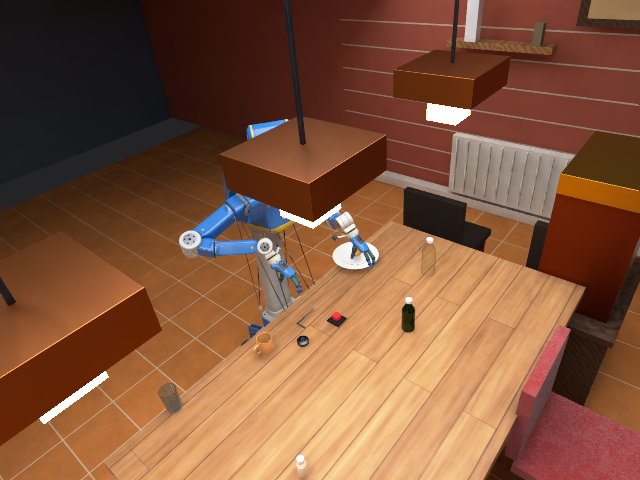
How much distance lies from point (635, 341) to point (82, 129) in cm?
653.3

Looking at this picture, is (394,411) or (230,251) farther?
(230,251)

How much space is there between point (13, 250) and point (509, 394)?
4.537 meters

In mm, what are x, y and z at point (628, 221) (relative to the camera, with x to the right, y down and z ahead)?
(1322, -79, 1956)

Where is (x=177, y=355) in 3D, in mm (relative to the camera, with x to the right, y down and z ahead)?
(-970, 786, 3107)

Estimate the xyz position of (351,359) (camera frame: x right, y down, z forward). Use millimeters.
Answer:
(137, 521, 1989)

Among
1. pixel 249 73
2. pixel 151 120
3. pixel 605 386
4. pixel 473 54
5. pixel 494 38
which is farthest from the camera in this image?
pixel 151 120

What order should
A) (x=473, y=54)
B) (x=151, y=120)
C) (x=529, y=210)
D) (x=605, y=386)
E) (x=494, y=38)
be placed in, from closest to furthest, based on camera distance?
(x=473, y=54) < (x=605, y=386) < (x=494, y=38) < (x=529, y=210) < (x=151, y=120)

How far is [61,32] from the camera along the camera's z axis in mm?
5637

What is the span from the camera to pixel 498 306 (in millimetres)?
2172

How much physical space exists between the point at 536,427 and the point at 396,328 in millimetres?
713

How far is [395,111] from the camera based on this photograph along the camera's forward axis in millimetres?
4437

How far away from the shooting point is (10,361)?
0.622 m

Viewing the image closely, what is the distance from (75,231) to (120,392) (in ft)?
7.576

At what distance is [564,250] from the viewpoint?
2.211 m

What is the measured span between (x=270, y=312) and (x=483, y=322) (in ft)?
4.253

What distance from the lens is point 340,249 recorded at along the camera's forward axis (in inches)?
103.47

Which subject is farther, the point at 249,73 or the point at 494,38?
the point at 249,73

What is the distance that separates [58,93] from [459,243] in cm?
550.3

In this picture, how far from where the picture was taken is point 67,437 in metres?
2.662

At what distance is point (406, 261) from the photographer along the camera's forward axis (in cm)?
251.1

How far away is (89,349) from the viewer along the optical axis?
0.688 metres

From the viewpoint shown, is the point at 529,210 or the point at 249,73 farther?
the point at 249,73
